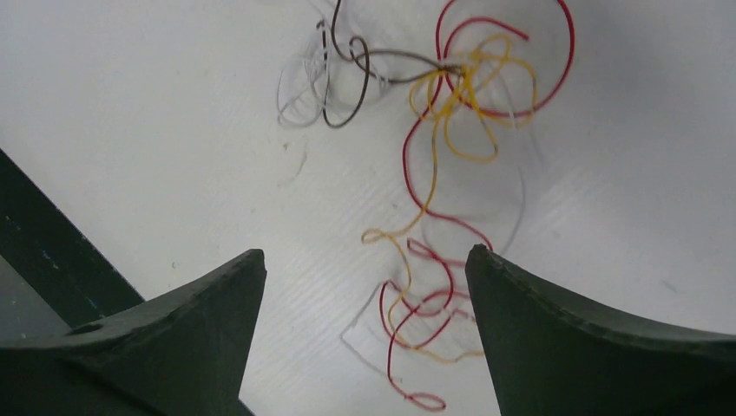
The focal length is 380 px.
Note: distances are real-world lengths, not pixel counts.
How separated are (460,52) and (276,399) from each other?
326 mm

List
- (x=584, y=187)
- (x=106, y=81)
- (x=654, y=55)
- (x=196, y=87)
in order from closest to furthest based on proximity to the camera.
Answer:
(x=654, y=55) < (x=584, y=187) < (x=196, y=87) < (x=106, y=81)

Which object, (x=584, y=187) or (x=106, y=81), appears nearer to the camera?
(x=584, y=187)

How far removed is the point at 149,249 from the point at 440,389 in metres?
0.28

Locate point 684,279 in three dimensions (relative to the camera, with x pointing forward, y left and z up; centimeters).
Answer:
(20.4, -17.4, -3.7)

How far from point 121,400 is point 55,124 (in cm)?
37.4

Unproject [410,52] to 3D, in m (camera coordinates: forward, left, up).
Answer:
(0.215, -0.024, 0.092)

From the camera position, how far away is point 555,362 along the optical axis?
81mm

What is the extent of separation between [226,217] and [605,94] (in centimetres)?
26.6

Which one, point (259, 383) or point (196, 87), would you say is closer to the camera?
point (196, 87)

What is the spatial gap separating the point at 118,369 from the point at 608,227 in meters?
0.23

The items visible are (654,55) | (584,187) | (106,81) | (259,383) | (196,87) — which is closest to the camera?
(654,55)

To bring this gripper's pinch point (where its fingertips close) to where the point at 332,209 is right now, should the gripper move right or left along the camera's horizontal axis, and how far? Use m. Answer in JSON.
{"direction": "left", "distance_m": 0.024}

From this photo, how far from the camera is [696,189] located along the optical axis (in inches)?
7.49

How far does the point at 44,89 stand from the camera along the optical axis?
32.2 cm

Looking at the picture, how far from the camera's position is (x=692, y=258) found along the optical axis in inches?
7.88

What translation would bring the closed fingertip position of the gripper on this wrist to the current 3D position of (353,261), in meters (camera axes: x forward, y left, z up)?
(0.122, 0.009, -0.018)

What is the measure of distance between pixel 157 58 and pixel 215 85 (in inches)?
2.10

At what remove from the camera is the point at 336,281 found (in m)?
0.28

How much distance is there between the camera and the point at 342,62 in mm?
230

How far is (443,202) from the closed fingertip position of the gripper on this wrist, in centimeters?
10.2

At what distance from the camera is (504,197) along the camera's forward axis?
0.732 ft

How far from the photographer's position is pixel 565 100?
19.7 cm

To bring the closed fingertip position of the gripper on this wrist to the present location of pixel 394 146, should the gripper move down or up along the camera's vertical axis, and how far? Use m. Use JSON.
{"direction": "up", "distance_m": 0.059}

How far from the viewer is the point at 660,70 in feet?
0.59

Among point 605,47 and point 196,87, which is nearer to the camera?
point 605,47

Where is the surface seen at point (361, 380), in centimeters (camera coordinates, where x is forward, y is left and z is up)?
(30.4, 0.6, -13.8)
